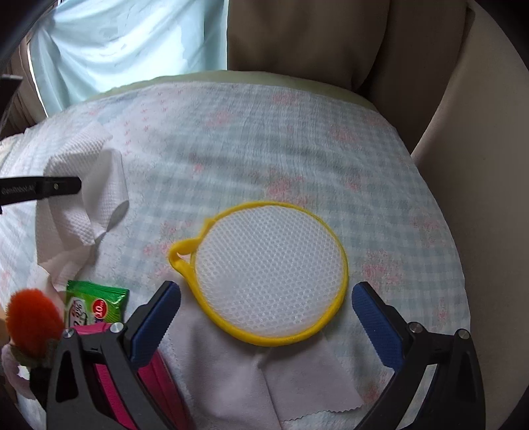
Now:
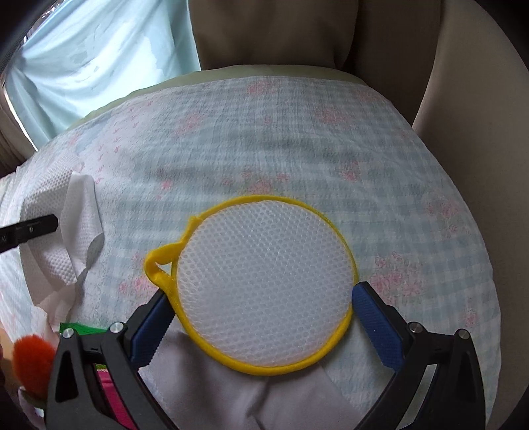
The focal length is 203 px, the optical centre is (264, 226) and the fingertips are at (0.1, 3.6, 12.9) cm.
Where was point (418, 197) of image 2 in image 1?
[405, 211]
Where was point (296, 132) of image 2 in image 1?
[313, 144]
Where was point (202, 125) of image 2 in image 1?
[231, 123]
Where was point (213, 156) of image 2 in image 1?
[242, 152]
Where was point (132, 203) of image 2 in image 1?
[164, 178]
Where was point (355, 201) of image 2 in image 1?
[355, 206]
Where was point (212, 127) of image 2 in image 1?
[241, 126]
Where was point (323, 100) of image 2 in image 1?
[337, 120]
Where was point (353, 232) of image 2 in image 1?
[351, 228]
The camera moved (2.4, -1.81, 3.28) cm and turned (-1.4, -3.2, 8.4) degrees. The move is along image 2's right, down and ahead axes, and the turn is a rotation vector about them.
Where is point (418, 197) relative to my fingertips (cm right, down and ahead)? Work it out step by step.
Match in image 1: (405, 211)
Lens distortion: too large to triangulate
Depth ≈ 14.3 cm
Right of the camera ≈ 13.8 cm
Down from the camera ≈ -2.6 cm
From the fingertips = (right, down, depth) - fingertips = (13.8, -2.6, 14.3) - (0.1, 3.6, 12.9) = (13.7, -6.2, 1.4) cm
Between the fingers? no
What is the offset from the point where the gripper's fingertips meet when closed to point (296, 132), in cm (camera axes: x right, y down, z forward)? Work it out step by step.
Match in image 1: (313, 144)
Lens distortion: too large to triangulate
Depth ≈ 19.0 cm
Right of the camera ≈ 3.2 cm
Down from the camera ≈ -9.5 cm
From the fingertips = (right, down, depth) - fingertips = (3.2, -9.5, 19.0) - (0.1, 3.6, 12.9) = (3.1, -13.1, 6.1) cm
Between the fingers? no
